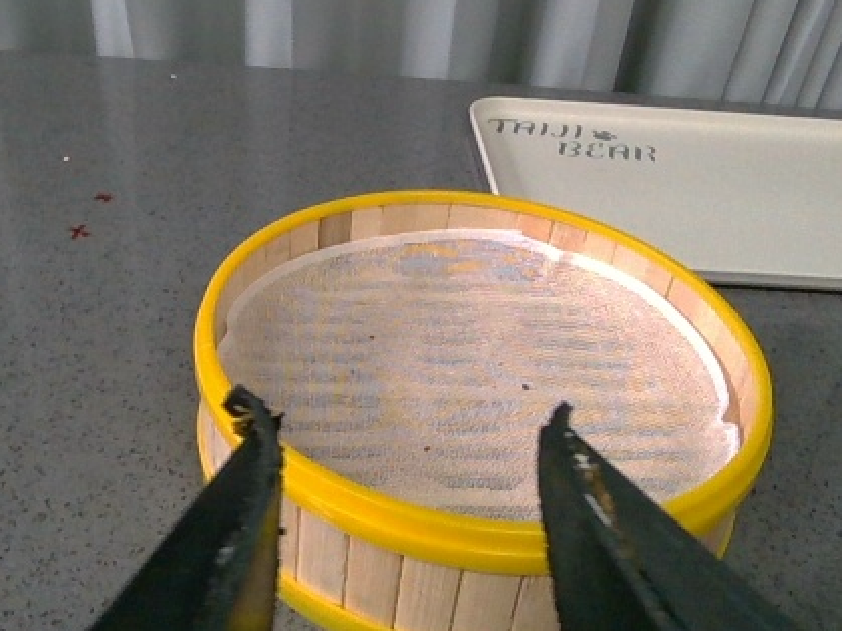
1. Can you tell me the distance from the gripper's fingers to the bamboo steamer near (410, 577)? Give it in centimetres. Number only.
15.0
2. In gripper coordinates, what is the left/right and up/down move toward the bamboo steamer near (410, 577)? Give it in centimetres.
right: 1.6 and down: 12.4
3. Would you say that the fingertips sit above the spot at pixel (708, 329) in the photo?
no
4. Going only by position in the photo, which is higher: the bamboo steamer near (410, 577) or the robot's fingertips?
the robot's fingertips
